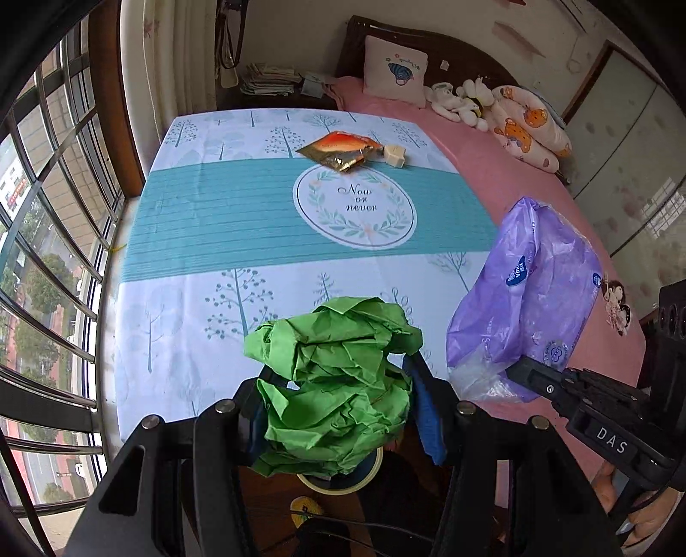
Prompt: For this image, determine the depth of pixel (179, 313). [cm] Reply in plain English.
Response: From the viewpoint of this photo, pixel (179, 313) is 25.6 centimetres away.

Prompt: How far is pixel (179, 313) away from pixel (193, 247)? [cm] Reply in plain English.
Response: Taking depth into account, pixel (179, 313) and pixel (193, 247) are 9.2 centimetres apart.

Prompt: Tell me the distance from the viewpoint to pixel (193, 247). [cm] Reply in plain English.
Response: The z-distance from the camera to pixel (193, 247) is 29.9 centimetres.

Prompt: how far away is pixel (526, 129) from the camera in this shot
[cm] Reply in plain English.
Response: From where the picture was taken, pixel (526, 129) is about 114.8 centimetres away.

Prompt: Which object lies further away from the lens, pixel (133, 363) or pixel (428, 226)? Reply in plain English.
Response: Of the two, pixel (133, 363) and pixel (428, 226), the farther is pixel (428, 226).

